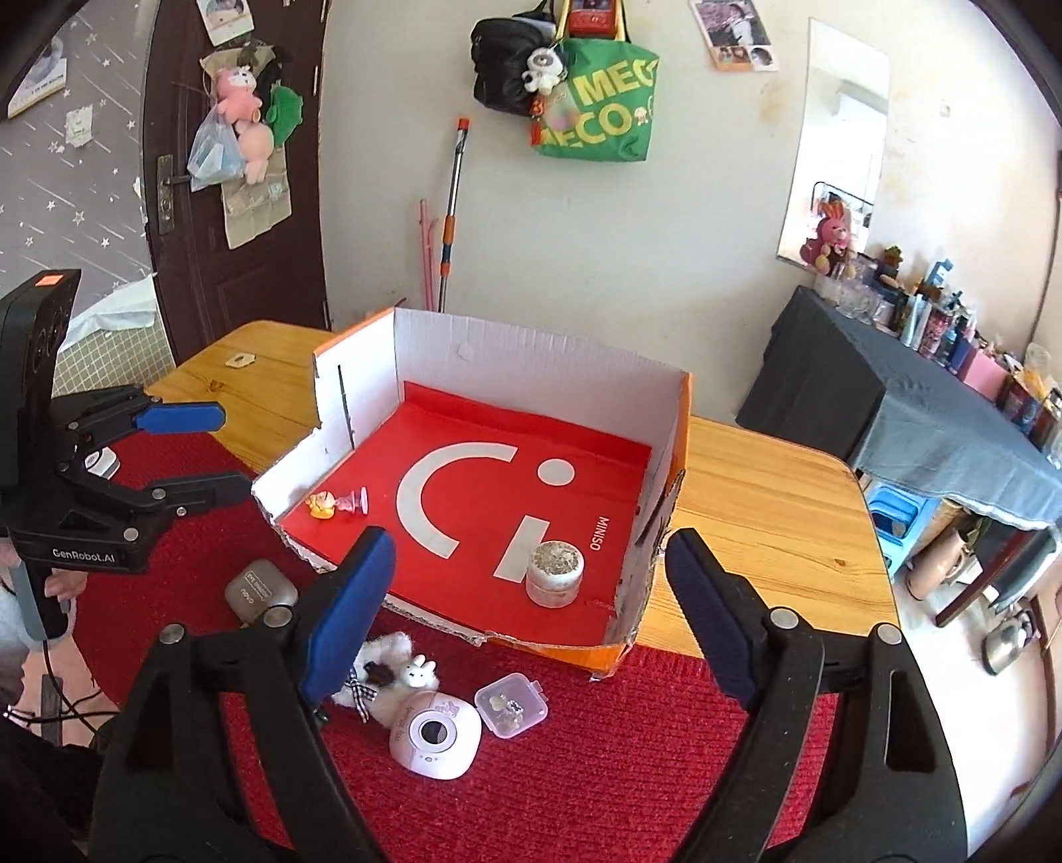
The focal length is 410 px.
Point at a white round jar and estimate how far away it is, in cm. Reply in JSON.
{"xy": [555, 573], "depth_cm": 23.2}
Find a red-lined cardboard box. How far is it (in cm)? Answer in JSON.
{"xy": [531, 359], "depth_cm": 35.3}
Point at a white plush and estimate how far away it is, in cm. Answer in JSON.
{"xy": [399, 666], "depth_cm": 19.8}
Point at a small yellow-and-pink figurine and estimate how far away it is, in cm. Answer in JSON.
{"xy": [336, 503], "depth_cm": 28.7}
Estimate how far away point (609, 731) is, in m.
0.184
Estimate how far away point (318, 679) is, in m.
0.058
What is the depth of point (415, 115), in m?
1.081
